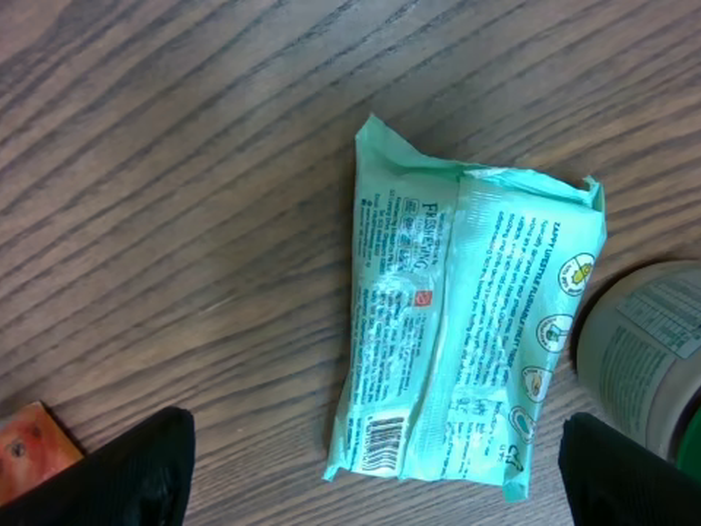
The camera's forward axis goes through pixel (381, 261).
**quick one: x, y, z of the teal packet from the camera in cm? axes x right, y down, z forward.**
(2.8, -0.7, 13.2)

